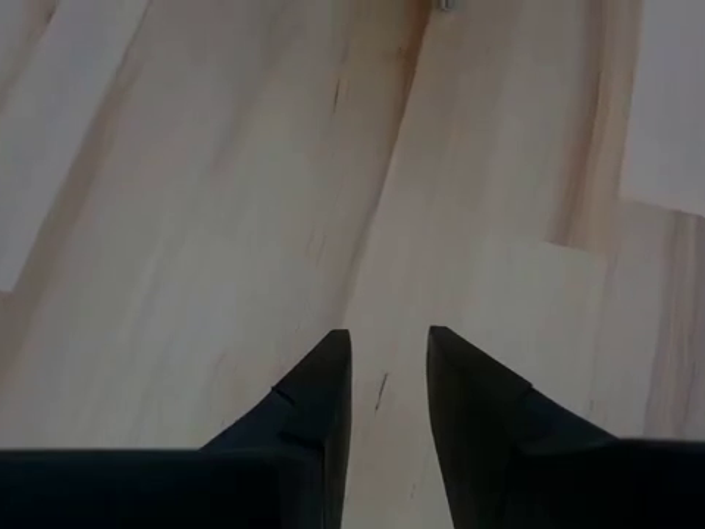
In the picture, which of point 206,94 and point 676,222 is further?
point 206,94

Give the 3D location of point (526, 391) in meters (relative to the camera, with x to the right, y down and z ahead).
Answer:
(0.026, 0.019, 0.074)

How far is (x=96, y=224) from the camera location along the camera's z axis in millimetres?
199

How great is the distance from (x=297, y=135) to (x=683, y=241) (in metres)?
0.161

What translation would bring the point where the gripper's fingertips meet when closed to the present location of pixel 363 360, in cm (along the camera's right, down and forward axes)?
(-0.1, 1.7, 7.1)

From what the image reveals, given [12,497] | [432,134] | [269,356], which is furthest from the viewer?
[432,134]

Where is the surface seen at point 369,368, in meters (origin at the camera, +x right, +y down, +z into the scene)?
(0.006, 0.039, 0.179)

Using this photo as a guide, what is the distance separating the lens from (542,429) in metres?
0.063

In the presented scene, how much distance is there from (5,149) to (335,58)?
0.518 ft

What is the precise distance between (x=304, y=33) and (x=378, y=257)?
0.380ft

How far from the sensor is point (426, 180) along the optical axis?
0.201 metres

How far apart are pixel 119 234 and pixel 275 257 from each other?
0.068m

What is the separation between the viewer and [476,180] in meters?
0.200

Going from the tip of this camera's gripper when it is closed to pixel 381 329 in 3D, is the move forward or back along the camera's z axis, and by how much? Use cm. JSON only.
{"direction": "forward", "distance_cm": 7.4}

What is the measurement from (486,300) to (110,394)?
0.490 feet

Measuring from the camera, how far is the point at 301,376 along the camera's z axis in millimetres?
80

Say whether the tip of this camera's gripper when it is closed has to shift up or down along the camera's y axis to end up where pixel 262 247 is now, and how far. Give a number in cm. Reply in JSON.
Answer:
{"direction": "up", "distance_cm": 2.6}

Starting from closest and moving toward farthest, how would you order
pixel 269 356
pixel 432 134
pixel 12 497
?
pixel 12 497, pixel 269 356, pixel 432 134

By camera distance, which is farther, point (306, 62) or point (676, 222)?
point (306, 62)

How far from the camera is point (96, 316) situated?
7.40 inches

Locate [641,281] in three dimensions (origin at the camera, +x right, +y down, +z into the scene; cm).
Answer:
(11.0, 0.6, 18.6)

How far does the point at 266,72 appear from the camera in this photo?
0.717 ft

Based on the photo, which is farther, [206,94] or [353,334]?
[206,94]

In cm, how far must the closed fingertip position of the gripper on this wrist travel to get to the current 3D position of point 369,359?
7.3

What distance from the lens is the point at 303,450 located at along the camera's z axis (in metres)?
0.057

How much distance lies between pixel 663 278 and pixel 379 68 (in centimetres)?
14.5

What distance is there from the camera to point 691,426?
171mm
